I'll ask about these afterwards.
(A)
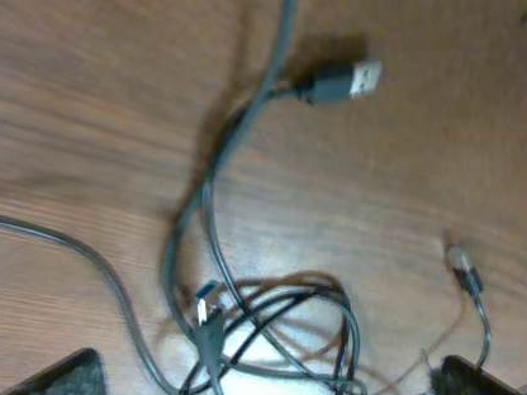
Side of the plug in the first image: right.
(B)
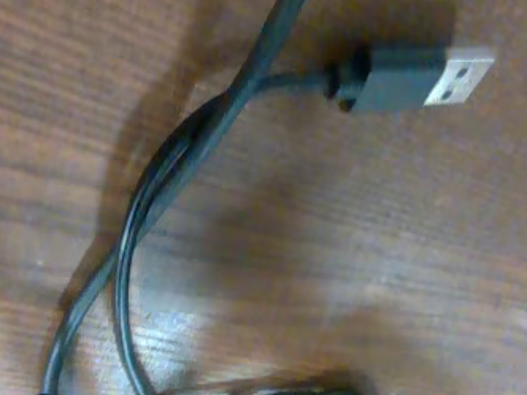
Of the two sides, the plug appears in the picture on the right.
